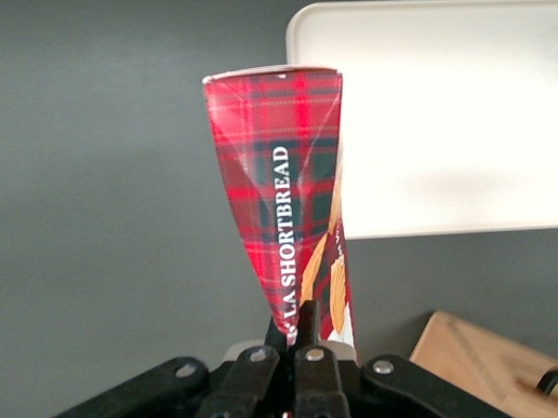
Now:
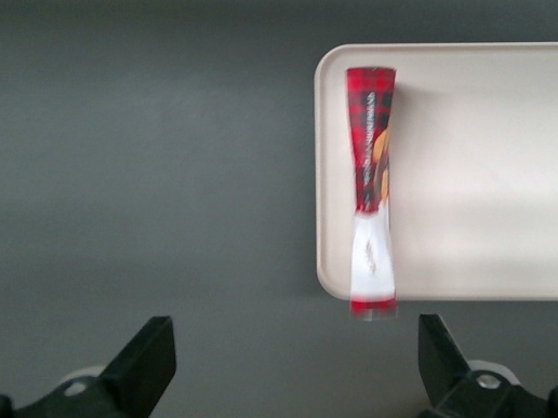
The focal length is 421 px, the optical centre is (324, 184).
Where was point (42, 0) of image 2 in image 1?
out of view
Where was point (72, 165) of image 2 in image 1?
[52, 129]
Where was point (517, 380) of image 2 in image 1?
[477, 304]
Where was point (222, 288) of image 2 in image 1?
[208, 240]
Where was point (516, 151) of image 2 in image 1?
[472, 100]
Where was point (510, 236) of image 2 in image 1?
[469, 177]
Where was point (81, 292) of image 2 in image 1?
[70, 252]
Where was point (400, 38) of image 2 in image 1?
out of view
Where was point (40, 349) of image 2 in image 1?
[33, 309]
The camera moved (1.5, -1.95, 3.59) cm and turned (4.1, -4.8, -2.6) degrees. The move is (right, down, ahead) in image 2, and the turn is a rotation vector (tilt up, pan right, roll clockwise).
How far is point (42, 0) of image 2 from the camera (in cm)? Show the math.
In image 1: out of view, so can't triangulate
Estimated depth: about 44.3 cm
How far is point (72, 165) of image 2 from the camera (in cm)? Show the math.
In image 1: (52, 129)
Lens distortion: small
Without the rotation = (52, 129) rotated by (-4.1, 4.8, 2.6) degrees = (103, 150)
Shift in x = 103 - 72 = 31 px
Pixels from centre = 103 - 324 = -221 px
Depth = (focal length * move right - pixels from centre * move ahead) / shift = (421 * 1.5 - (-221) * 3.59) / 31 = (631.5 - (-793.39)) / 31 = 1424.89 / 31 = 46.0 cm
